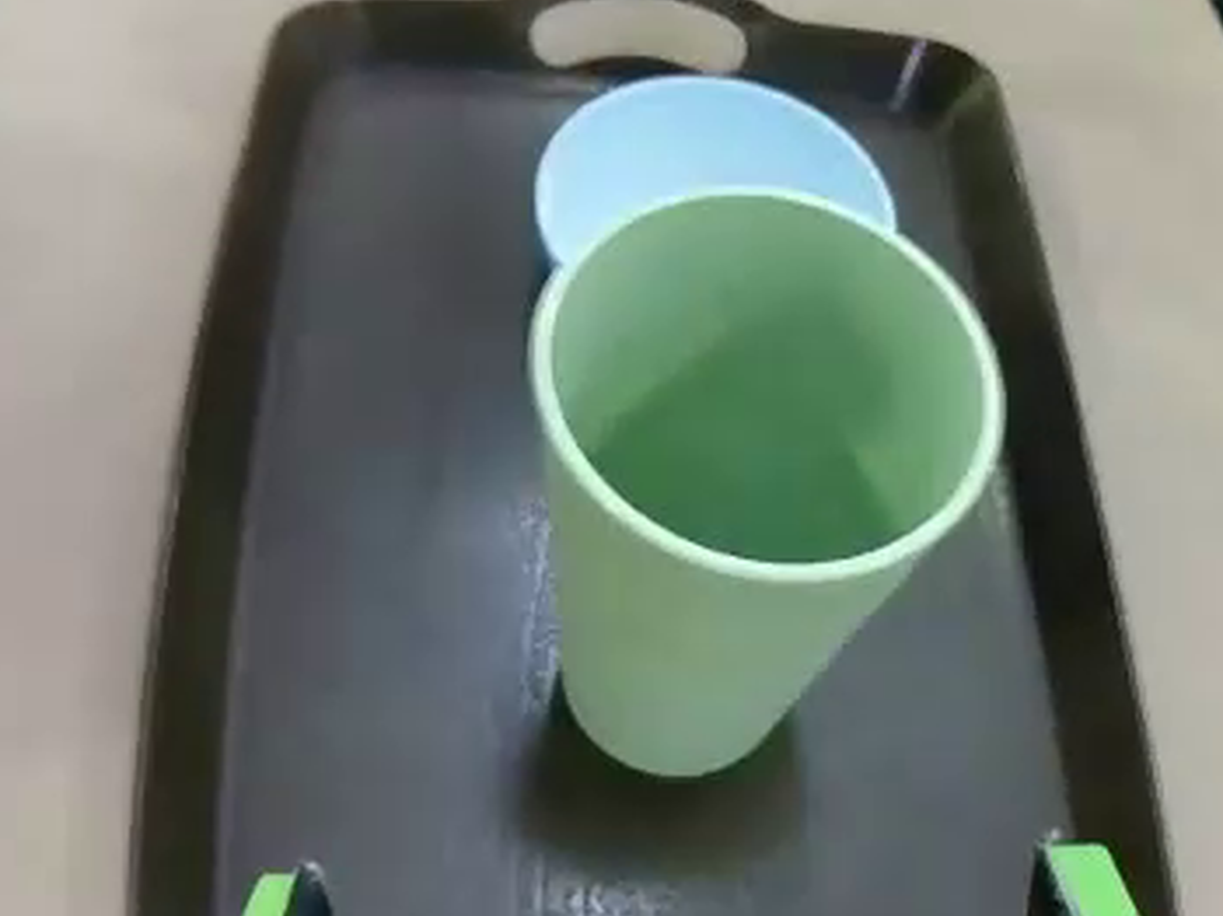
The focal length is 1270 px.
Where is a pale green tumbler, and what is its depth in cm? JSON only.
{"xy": [766, 382], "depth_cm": 29.6}
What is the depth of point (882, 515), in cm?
28.9
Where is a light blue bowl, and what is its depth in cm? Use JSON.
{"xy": [648, 145], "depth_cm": 40.1}
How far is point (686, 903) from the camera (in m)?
0.342
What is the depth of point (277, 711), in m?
0.344
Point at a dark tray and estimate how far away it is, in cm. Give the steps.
Position in the image: (354, 669)
Edge pixels: (165, 555), (1105, 555)
Size in pixels = 1105 − 165 = 940 px
Actual size ≈ 28.6 cm
Distance from the camera = focal length × actual size ÷ size in pixels = 1270 × 28.6 ÷ 940 = 38.6 cm
